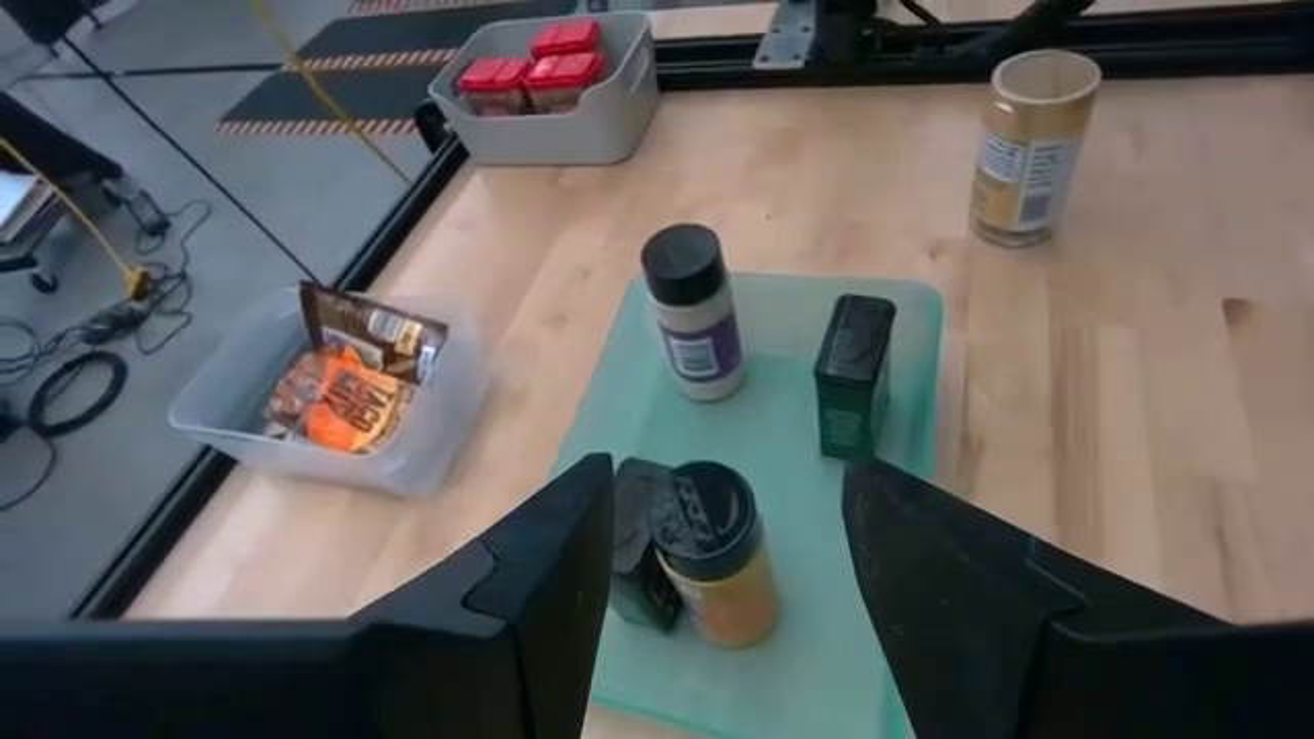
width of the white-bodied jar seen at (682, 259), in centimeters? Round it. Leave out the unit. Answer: 4
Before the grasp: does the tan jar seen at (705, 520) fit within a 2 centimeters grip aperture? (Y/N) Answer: N
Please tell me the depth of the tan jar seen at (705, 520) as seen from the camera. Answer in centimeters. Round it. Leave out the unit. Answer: 26
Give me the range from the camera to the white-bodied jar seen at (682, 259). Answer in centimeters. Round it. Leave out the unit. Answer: 36
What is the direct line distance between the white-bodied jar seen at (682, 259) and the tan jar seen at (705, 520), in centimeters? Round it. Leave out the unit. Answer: 15
